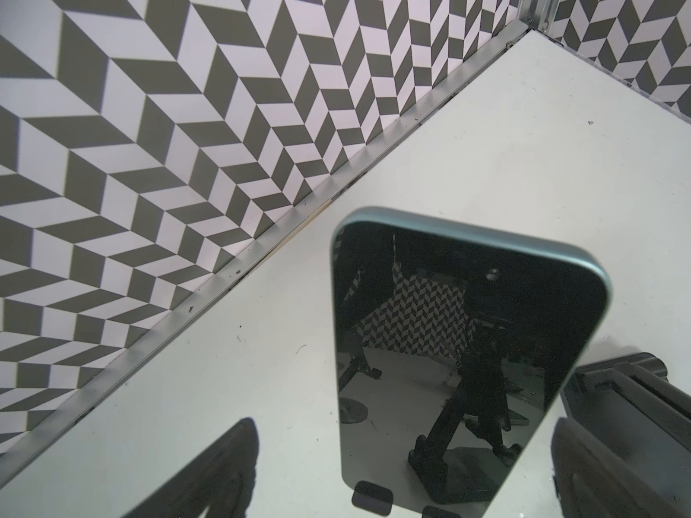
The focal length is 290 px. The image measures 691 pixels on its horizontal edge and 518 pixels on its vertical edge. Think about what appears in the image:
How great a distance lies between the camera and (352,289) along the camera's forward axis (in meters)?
0.082

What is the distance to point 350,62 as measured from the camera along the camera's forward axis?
25.8cm

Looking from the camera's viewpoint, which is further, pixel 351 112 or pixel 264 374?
pixel 351 112

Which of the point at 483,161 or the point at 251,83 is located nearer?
the point at 251,83

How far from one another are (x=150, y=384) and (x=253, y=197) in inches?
7.02

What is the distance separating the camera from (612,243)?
0.199m

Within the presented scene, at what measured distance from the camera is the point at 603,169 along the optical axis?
222mm

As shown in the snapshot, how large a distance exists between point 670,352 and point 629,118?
0.205 meters

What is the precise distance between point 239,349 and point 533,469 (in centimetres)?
24.5

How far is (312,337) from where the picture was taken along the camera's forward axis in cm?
25.2

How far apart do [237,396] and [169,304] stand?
0.364 ft

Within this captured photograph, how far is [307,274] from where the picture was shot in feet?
0.908

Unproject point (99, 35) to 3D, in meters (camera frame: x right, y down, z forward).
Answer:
(-0.116, -0.101, 0.172)

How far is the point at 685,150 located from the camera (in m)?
0.205

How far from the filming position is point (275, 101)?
0.242 meters

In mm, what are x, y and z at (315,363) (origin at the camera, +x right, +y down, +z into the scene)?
(-22, 82, 243)

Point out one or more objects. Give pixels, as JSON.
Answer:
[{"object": "phone", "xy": [448, 358]}]

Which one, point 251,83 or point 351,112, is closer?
point 251,83
